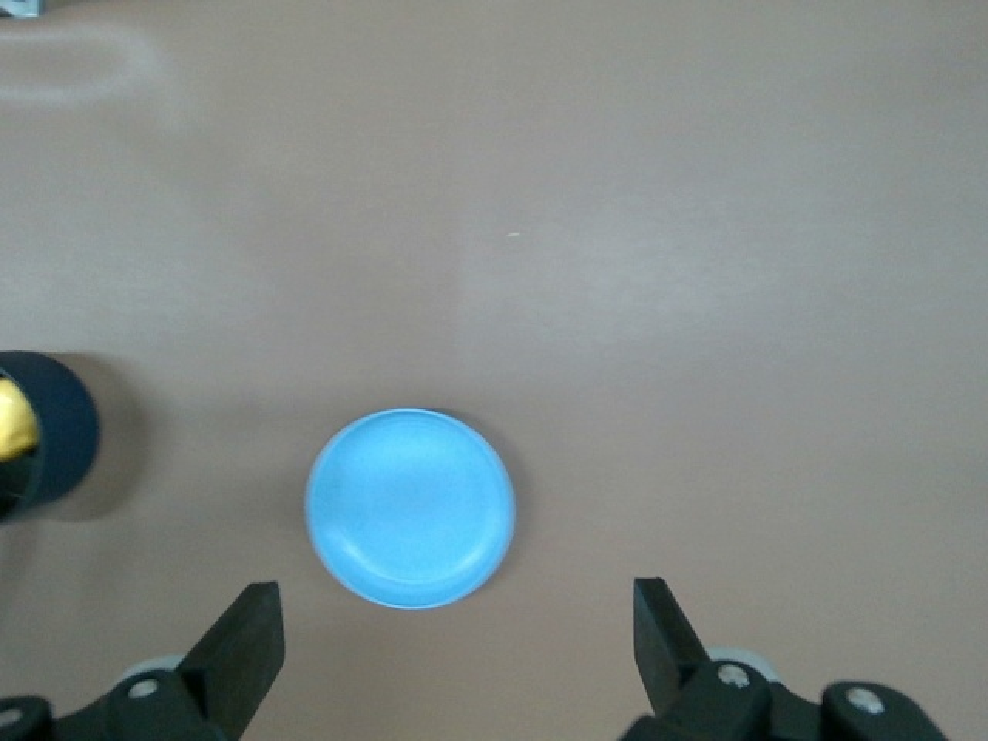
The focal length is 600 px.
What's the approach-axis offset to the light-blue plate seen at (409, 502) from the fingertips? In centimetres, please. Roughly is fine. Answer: 42 centimetres
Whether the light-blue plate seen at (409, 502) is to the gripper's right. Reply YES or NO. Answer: NO
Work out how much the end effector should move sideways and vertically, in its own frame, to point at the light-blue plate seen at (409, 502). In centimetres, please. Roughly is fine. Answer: 7 centimetres to the left, 12 centimetres down
